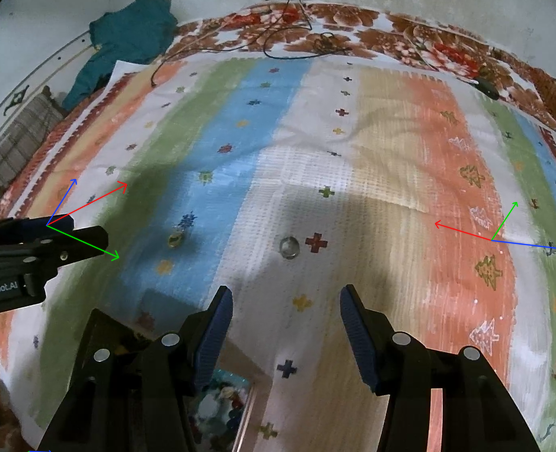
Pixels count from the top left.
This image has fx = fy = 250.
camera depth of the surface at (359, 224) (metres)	0.228
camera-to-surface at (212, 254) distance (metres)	0.233
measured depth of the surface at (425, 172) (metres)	0.253
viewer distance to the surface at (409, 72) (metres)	0.406
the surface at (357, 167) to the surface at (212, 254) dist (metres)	0.180
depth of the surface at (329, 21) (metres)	0.551
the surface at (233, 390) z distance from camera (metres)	0.159
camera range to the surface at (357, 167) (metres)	0.261
